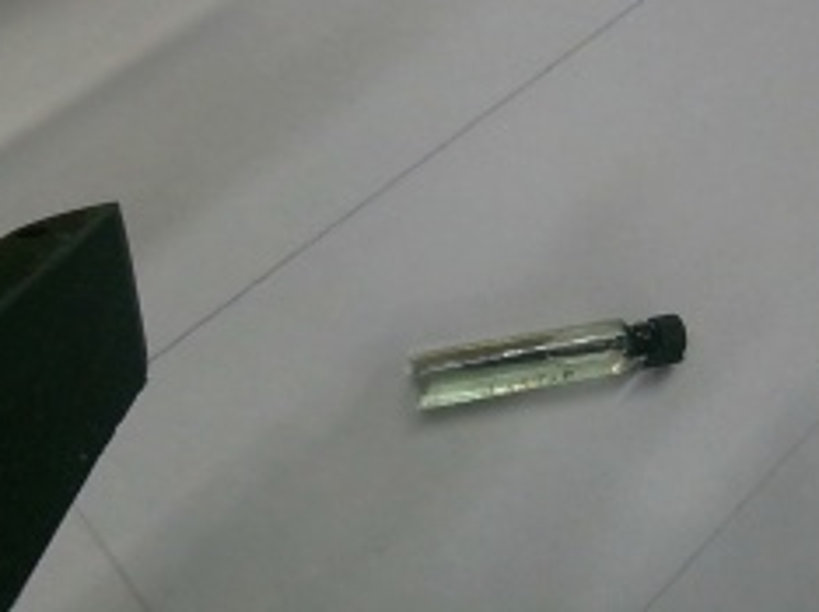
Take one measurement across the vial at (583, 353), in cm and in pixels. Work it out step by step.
Actual size ≈ 5.0 cm
Endpoints: (419, 381), (685, 336)
Size in the image = √((685 - 419)² + (381 - 336)²) = 270 px
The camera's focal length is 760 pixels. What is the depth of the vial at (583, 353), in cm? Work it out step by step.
Depth = focal length · actual size / size in the image = 760 · 5.0 / 270 = 14.1 cm
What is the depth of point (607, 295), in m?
0.152
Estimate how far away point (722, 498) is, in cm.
13.9
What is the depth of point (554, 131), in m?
0.166
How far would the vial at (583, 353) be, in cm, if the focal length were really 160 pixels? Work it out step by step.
Depth = focal length · actual size / size in the image = 160 · 5.0 / 270 = 3.0 cm
